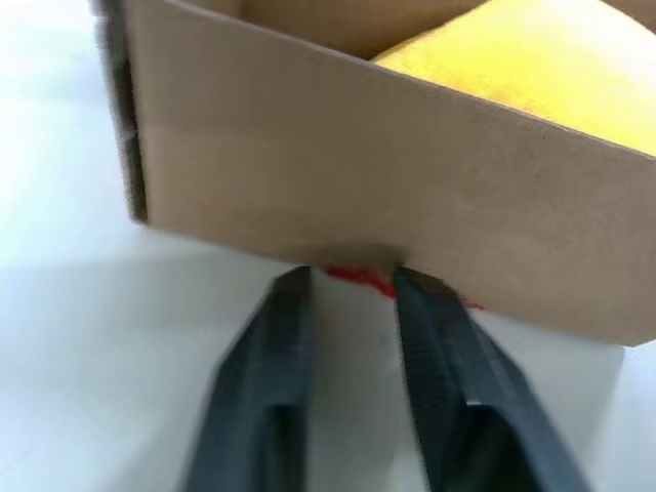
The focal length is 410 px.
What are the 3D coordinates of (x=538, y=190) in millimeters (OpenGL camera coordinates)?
(39, 11, -74)

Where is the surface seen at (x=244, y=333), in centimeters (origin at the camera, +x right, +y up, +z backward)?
(-1.5, -1.5, -7.1)

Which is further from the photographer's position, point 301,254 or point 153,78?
point 301,254

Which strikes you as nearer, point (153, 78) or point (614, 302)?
point (153, 78)

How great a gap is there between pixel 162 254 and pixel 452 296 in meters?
0.068

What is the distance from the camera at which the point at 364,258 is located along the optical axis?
0.323 ft

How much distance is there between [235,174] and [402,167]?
1.22 inches

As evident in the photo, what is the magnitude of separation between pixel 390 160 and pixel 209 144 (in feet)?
0.104

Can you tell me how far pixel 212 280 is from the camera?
0.318ft

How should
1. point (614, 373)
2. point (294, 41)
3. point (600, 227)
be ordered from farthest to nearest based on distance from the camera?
point (614, 373), point (600, 227), point (294, 41)

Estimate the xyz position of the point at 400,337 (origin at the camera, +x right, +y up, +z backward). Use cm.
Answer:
(1.5, -1.9, -8.5)

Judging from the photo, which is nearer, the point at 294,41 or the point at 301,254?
the point at 294,41

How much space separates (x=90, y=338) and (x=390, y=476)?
0.225 ft

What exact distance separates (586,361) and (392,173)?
0.091 m

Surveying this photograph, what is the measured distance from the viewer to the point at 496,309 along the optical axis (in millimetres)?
112

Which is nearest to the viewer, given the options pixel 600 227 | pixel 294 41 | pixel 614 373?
pixel 294 41

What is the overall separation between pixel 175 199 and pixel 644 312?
12.1cm

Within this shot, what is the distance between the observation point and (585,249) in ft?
0.283

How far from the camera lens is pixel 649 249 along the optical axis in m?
0.084

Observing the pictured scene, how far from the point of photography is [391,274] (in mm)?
103

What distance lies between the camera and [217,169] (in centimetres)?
7.5

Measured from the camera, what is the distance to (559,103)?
102 millimetres

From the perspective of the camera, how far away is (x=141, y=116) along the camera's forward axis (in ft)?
0.223
